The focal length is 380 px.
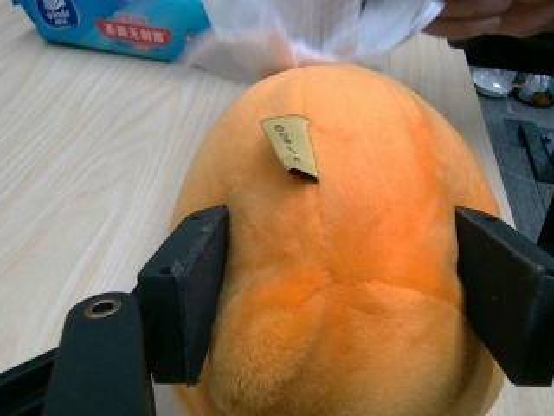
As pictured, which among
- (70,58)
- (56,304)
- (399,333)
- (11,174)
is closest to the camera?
(399,333)

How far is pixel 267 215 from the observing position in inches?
3.45

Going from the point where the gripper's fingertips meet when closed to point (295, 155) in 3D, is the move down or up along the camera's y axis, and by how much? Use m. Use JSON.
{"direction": "up", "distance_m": 0.020}

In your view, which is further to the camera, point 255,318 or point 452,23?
point 452,23

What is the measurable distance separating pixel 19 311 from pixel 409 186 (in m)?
0.179

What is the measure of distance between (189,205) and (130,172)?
13.8 cm

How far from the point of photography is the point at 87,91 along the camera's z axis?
287mm

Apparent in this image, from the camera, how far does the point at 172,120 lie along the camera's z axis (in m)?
0.266

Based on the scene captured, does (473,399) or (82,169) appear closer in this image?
(473,399)

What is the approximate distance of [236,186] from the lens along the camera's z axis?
0.096 meters

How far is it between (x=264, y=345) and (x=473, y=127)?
263 millimetres

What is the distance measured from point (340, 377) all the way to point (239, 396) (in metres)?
0.020

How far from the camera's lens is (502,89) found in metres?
1.419

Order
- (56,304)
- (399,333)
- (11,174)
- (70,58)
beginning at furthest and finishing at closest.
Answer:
(70,58), (11,174), (56,304), (399,333)

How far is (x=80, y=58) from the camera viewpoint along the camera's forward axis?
31.6 cm

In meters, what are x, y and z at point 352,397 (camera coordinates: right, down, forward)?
(0.014, 0.035, 0.069)

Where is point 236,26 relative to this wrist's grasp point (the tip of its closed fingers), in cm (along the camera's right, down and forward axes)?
(-3.2, -7.1, 2.1)

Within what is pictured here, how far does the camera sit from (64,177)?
23.0 cm

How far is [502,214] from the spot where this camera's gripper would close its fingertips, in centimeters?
15.5

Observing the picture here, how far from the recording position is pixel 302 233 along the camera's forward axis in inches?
3.23

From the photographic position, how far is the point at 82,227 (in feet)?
0.677

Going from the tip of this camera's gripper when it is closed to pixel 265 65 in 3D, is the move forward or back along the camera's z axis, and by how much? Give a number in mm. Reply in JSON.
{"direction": "forward", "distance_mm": 28}

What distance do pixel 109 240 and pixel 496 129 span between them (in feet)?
4.812

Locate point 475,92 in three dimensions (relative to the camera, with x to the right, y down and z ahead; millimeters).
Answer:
(167, -97, 303)

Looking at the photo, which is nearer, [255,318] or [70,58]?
[255,318]

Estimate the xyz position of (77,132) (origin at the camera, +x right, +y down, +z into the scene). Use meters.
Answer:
(-0.131, -0.050, 0.256)

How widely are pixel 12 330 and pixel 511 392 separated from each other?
0.215 metres
